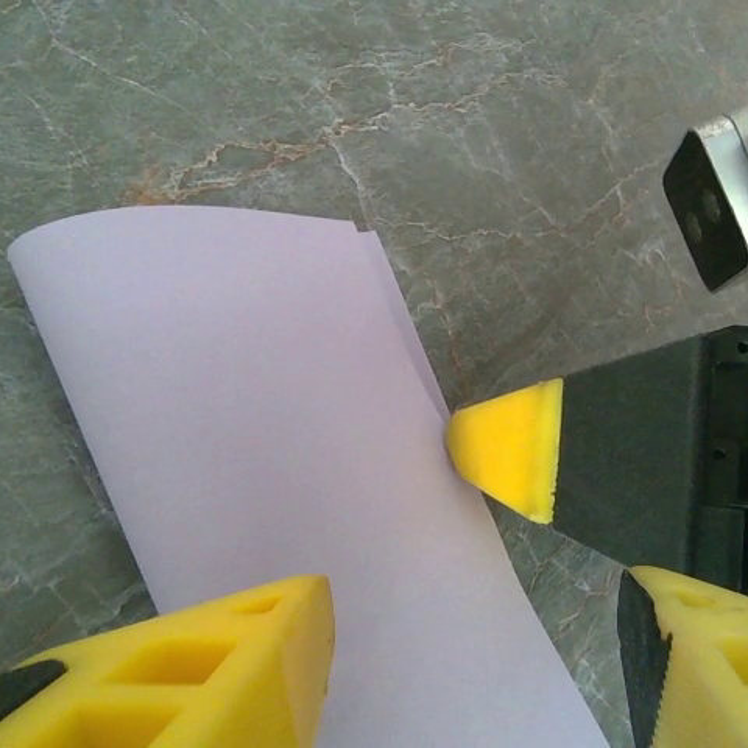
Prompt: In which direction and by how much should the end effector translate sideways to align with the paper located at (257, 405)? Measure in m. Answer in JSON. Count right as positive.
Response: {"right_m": -0.053}

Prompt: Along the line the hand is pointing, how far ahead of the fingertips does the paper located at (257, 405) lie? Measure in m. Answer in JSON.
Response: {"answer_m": 0.061}

